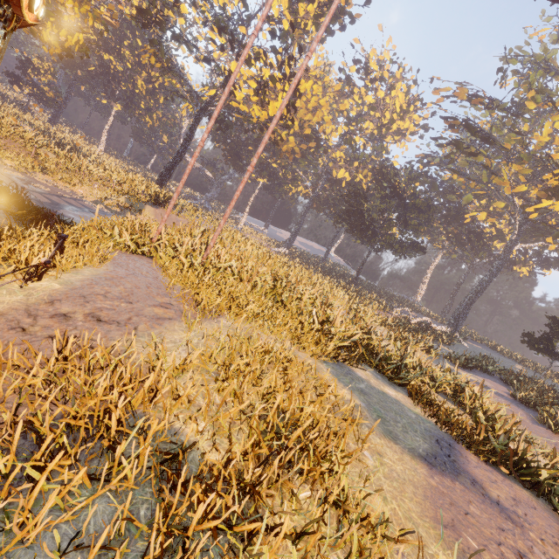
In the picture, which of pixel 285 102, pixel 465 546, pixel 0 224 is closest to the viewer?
pixel 465 546

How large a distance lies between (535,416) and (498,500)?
1031 centimetres

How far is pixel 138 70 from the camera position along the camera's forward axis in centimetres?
4528

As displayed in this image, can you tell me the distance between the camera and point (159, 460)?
9.02 feet

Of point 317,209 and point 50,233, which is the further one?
point 317,209

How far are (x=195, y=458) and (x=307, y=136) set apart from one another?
154 ft

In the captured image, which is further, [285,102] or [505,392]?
[505,392]

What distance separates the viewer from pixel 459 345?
97.9ft

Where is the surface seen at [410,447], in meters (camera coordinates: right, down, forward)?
(2.44, 3.15, 5.23)

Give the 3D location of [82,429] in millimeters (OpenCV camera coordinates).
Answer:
(-1809, 1375, 2566)

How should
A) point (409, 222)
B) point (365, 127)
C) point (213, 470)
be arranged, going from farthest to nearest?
point (365, 127), point (409, 222), point (213, 470)

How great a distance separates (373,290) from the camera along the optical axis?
46.4 metres

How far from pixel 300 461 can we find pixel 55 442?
242 centimetres

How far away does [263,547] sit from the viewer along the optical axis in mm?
2143

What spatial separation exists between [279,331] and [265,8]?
1050 centimetres

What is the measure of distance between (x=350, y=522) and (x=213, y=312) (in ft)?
15.0

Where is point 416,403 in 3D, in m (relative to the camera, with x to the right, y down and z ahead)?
(3.80, 3.43, 7.77)

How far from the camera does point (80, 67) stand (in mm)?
45969

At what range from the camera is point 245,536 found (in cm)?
220

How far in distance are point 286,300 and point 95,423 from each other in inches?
284

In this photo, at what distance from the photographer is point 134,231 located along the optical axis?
10.8 metres

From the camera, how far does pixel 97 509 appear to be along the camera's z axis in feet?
7.31

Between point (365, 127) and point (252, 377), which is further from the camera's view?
point (365, 127)
